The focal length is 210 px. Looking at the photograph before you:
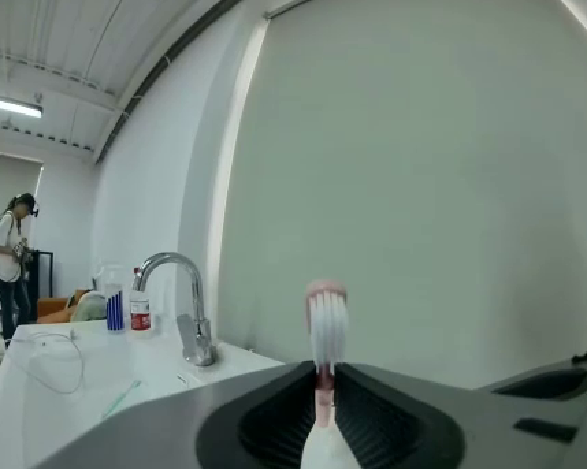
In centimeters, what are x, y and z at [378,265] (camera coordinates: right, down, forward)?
(20.9, 7.6, 47.8)

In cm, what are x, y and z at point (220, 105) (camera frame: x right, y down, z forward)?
(-32.3, -56.2, 83.8)

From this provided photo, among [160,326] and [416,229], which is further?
[160,326]

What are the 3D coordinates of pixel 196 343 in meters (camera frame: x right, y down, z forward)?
(-0.201, 0.212, 0.366)

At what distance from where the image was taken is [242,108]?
0.89 meters

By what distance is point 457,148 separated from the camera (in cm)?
42.2

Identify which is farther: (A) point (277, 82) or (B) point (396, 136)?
(A) point (277, 82)

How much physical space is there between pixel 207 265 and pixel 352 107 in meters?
0.74

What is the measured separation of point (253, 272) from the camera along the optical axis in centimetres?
67.3

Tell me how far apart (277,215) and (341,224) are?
218mm

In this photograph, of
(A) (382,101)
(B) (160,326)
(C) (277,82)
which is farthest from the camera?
(C) (277,82)

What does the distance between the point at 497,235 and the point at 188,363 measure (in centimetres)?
79.1

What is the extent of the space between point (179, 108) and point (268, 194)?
2.432ft

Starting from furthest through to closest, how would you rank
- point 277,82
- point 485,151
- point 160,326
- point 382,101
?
1. point 277,82
2. point 160,326
3. point 382,101
4. point 485,151

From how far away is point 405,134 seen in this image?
501 millimetres

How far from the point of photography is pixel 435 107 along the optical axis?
46.7 centimetres

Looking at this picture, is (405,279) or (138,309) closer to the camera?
(405,279)

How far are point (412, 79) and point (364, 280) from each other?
25.22 inches

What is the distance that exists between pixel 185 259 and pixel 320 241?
0.34 m

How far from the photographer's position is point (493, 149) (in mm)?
371

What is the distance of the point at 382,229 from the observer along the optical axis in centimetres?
49.0

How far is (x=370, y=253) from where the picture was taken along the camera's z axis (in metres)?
0.49

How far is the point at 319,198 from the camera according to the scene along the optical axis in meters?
0.60
